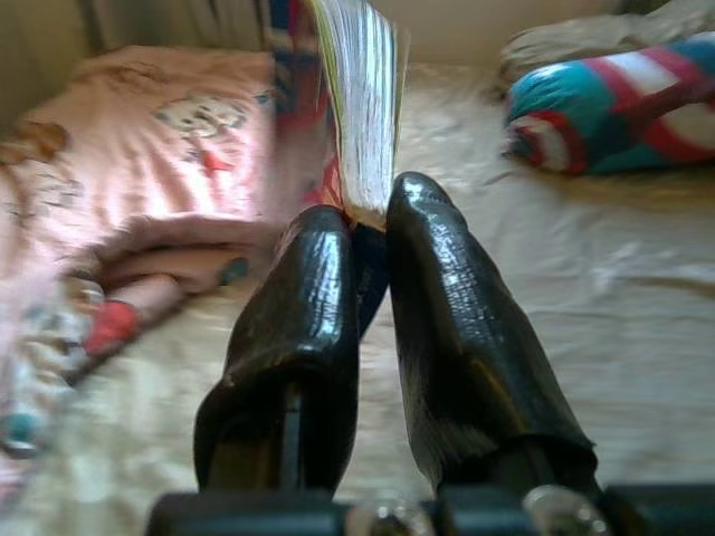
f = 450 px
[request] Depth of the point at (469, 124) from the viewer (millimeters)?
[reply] 978 millimeters, roughly.
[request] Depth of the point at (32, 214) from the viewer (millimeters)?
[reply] 633 millimeters, roughly.
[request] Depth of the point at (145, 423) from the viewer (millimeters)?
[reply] 446 millimeters, roughly.
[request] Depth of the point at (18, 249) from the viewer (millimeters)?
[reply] 588 millimeters, roughly.
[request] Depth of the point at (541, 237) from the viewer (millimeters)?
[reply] 707 millimeters, roughly.
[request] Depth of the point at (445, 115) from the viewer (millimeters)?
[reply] 1009 millimeters, roughly.
